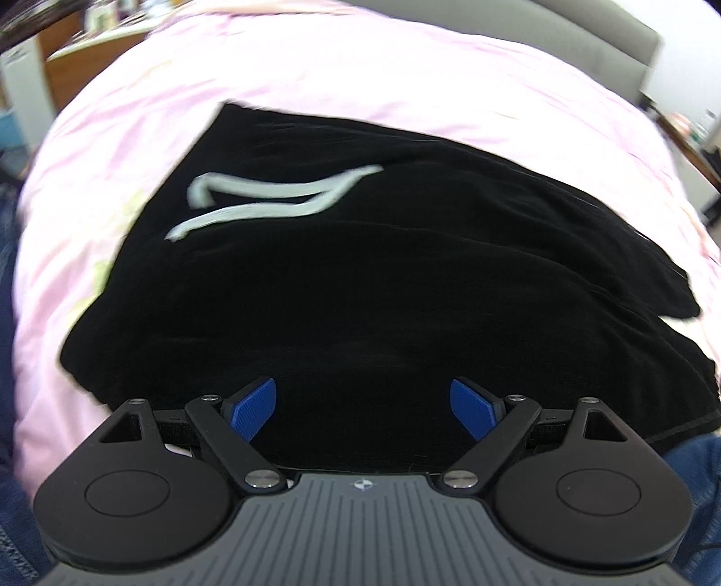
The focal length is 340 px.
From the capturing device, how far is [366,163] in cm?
35.4

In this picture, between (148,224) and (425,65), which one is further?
(425,65)

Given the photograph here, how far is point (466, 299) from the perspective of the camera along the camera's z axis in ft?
0.877

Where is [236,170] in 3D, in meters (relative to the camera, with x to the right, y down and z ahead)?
(-0.135, -0.134, 0.325)

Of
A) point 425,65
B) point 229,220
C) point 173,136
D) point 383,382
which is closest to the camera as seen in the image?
point 383,382

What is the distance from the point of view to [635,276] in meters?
0.377

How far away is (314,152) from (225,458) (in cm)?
34.8

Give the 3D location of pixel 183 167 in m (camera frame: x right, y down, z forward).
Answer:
(-0.200, -0.143, 0.316)

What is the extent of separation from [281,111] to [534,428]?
17.55 inches

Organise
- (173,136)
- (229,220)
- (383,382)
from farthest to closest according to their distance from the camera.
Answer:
(173,136), (229,220), (383,382)

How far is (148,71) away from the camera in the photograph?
1.312 ft

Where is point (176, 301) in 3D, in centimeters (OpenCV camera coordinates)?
(-14.2, 0.4, 22.9)

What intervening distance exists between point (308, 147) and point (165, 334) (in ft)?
0.839

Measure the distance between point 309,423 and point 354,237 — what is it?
0.505 ft

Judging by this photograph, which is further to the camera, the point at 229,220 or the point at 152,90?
the point at 152,90

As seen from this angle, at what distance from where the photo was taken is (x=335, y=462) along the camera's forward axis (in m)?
0.210

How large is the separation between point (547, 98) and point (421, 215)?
68.9 centimetres

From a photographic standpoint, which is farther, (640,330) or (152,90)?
(152,90)

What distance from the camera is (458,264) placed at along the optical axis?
28.4cm

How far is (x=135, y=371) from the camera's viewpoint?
0.196m

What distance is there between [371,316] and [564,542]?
21.7 centimetres

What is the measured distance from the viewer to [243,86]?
410 mm

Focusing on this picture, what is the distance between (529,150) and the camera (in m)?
0.475
